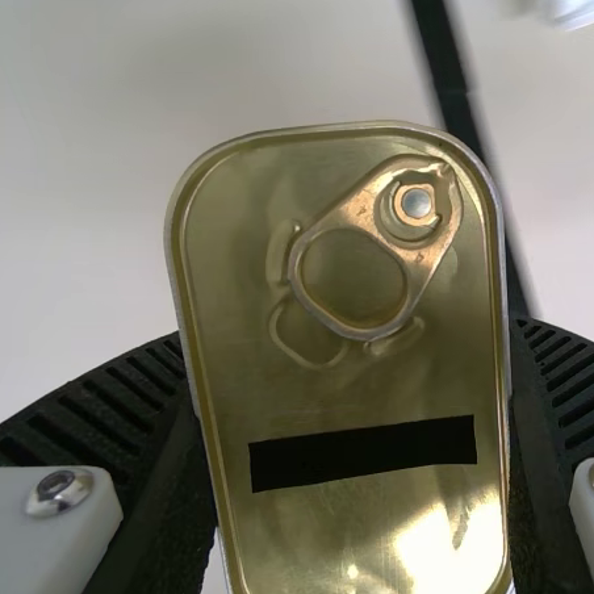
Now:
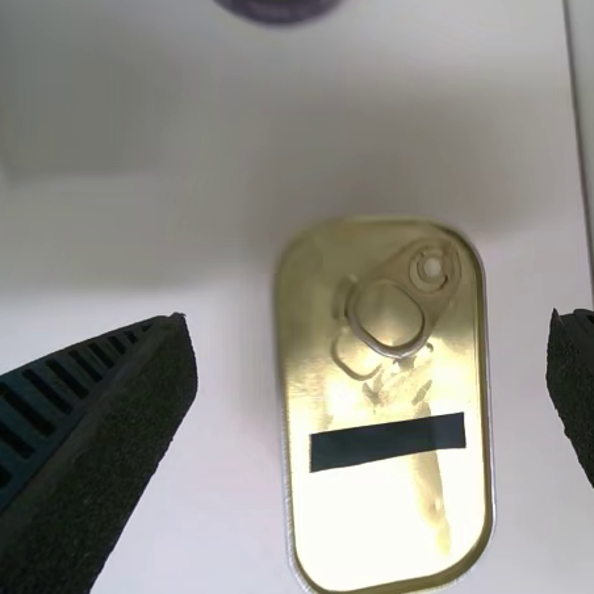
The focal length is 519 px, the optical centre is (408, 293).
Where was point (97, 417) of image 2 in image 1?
on the gripper
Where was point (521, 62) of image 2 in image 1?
out of view
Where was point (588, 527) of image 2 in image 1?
out of view
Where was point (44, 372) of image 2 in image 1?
on the gripper
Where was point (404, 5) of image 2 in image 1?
out of view
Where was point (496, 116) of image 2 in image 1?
out of view
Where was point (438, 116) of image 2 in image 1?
out of view
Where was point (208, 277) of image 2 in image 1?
out of view
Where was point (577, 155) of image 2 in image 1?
out of view
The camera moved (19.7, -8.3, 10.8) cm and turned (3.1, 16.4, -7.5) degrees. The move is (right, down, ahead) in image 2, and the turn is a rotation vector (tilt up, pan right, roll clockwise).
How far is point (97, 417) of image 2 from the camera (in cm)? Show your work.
Match in image 1: it moves with the camera, so can't triangulate
Depth ~ 7.8 cm
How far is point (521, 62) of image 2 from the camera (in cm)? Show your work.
Match in image 1: out of view, so can't triangulate
Depth ~ 18.7 cm
